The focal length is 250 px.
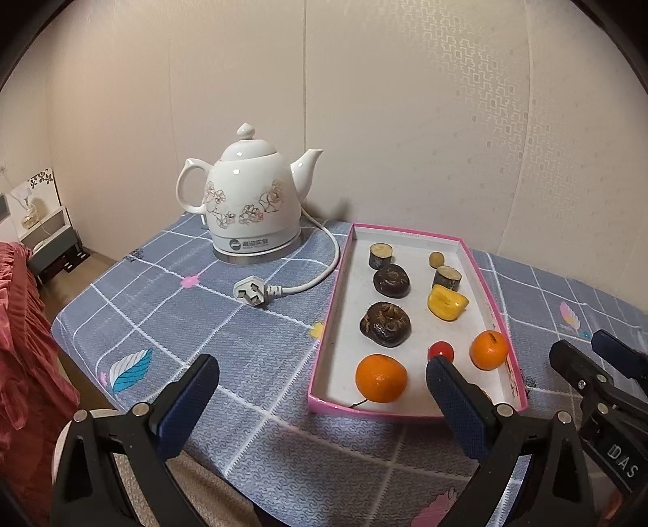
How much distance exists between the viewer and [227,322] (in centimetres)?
26.3

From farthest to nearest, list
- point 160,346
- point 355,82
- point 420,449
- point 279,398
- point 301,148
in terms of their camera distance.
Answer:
point 301,148 → point 355,82 → point 160,346 → point 279,398 → point 420,449

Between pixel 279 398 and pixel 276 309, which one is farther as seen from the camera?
pixel 276 309

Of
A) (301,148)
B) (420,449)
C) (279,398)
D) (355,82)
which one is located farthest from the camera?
(301,148)

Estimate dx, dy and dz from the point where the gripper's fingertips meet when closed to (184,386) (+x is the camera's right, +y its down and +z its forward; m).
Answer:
(-0.051, 0.004, -0.054)

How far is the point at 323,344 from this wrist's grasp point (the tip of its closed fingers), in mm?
90

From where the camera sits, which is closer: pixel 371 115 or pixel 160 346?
pixel 160 346

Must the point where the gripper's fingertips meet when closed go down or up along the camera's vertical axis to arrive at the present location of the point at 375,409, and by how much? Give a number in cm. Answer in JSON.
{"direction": "down", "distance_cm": 7.0}

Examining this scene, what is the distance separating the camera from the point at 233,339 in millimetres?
243

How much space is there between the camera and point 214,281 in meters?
0.323

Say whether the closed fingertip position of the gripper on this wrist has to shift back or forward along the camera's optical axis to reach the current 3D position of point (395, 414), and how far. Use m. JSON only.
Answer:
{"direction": "forward", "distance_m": 0.020}

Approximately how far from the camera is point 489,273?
338mm

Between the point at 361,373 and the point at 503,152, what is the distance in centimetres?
41.0

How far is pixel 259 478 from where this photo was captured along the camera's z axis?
0.443ft

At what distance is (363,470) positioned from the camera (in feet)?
0.469

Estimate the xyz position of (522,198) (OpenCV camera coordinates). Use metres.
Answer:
(0.355, -0.149, 0.317)

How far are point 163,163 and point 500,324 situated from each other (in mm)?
827

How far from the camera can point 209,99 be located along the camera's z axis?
40.3 cm

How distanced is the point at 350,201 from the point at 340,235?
8.4 cm

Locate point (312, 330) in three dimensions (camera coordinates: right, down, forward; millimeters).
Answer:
(-11, 50, 256)

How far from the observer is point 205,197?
0.321 m

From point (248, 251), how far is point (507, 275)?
42.0 centimetres

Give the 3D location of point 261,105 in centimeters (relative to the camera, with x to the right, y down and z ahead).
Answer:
(-11.9, -34.7, 38.9)

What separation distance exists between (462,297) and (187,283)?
0.357 meters

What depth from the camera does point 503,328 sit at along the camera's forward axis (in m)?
0.211

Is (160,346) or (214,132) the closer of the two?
(160,346)

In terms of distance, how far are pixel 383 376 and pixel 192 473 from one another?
6.44 inches
